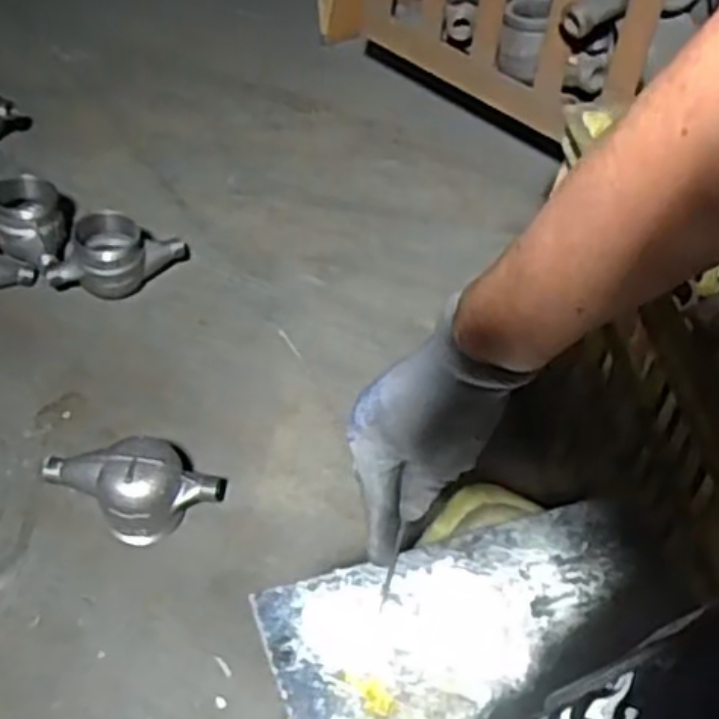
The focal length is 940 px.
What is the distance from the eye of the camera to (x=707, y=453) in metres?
0.654

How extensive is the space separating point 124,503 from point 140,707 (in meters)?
0.177

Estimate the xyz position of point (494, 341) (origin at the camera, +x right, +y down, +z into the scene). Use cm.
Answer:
(6.1, -0.8, 42.5)

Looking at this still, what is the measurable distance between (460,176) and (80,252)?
52.3 centimetres

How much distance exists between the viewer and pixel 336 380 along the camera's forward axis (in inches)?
41.68

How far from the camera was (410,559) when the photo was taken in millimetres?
534

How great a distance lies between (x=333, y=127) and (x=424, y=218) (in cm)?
20.7

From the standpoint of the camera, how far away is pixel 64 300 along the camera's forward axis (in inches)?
42.52

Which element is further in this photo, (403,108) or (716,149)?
(403,108)

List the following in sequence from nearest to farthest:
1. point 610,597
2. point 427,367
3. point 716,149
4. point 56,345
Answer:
point 716,149 < point 427,367 < point 610,597 < point 56,345

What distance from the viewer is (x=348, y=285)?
114.6 cm

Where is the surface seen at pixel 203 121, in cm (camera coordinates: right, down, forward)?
(-21.9, -33.3, 133.3)

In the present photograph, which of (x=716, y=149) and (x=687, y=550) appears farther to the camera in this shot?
(x=687, y=550)

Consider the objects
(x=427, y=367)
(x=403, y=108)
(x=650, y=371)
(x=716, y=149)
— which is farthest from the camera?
(x=403, y=108)

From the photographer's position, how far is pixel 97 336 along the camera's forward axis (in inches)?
41.57

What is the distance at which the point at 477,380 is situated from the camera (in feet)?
1.441

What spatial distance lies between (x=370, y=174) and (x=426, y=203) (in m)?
0.086

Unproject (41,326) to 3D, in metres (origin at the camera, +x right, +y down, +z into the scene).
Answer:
(-0.357, -0.037, 1.053)

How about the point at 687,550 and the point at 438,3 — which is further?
the point at 438,3

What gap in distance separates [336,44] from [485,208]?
0.420 m

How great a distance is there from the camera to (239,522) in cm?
91.1

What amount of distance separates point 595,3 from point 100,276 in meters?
0.616

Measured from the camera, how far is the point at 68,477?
872 mm
